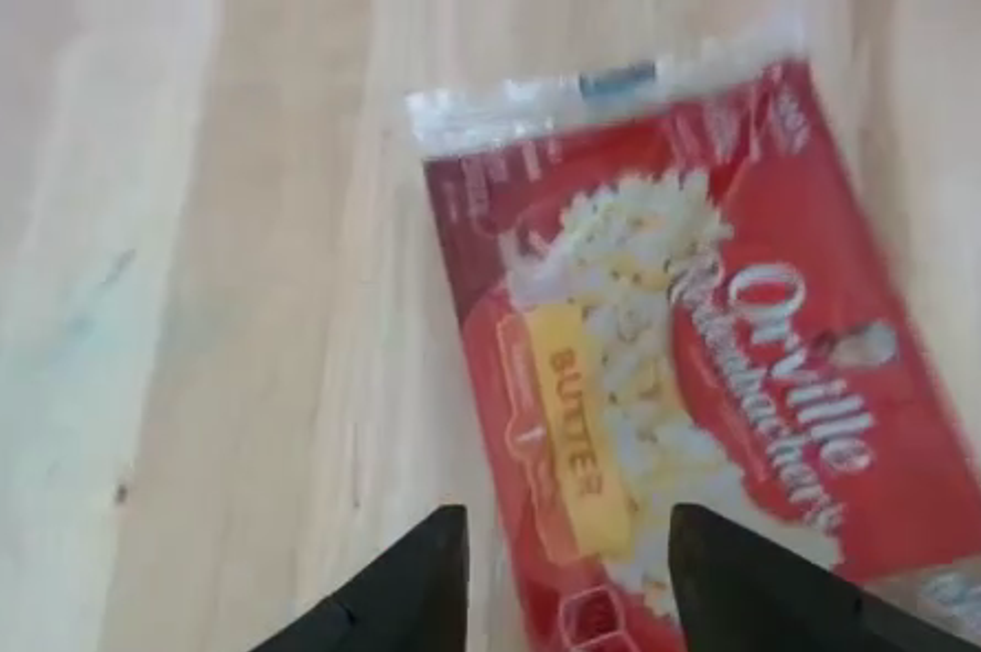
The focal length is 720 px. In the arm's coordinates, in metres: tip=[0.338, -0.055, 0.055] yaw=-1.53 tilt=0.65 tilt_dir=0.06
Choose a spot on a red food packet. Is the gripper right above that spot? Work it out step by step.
Red food packet: at (702, 371)
Spot straight below the gripper: (549, 560)
Offset right in the picture ~ 0.038 m
Offset up in the picture ~ 0.044 m
Picture right, in the arm's axes = (cos(yaw), sin(yaw)) = (cos(-1.53), sin(-1.53)) = (0.041, -0.999)
Picture up, in the arm's axes = (-sin(yaw), cos(yaw)) = (0.999, 0.041)
Move = offset right * picture right + offset up * picture up = 0.038 * (0.041, -0.999) + 0.044 * (0.999, 0.041) = (0.046, -0.036) m
New position = tip + move = (0.338, -0.055) + (0.046, -0.036) = (0.384, -0.091) m
Distance to move = sqrt(0.046**2 + (-0.036)**2) = 0.058 m
Lined up (within 0.02 m)? 0.058 >= 0.02, so no
